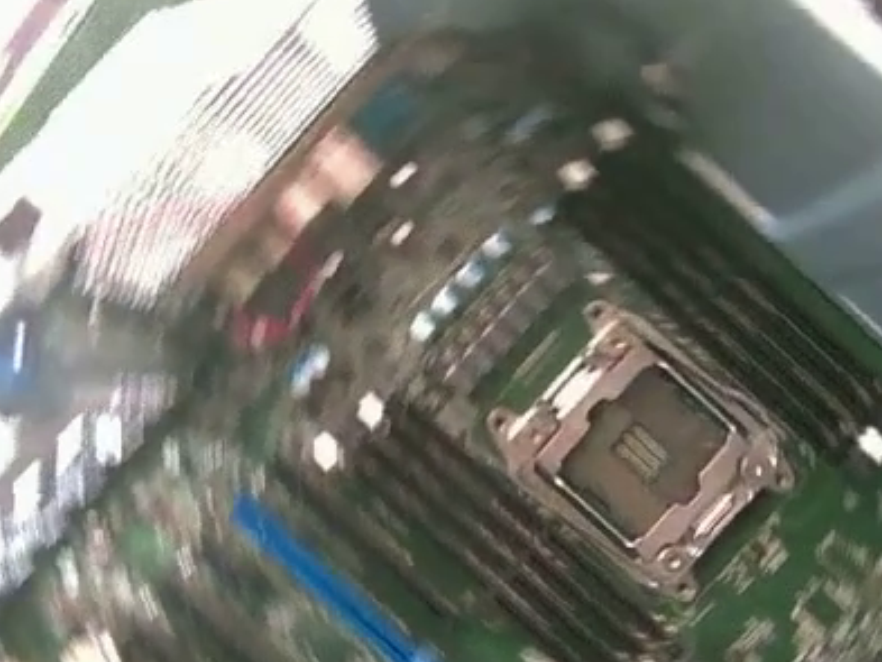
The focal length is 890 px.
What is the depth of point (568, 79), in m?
0.337
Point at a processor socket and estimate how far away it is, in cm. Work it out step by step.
Location: (651, 454)
Edges: (556, 377), (733, 519)
Size in the image = sqrt((733 - 556)^2 + (519 - 377)^2) = 227 px
Physical size: about 8.5 cm
Distance from the camera = focal length * physical size / size in the image = 890 * 8.5 / 227 = 33.3 cm
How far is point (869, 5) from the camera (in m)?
0.189
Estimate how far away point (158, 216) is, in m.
0.254
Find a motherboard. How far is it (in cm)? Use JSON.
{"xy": [521, 429], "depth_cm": 33.2}
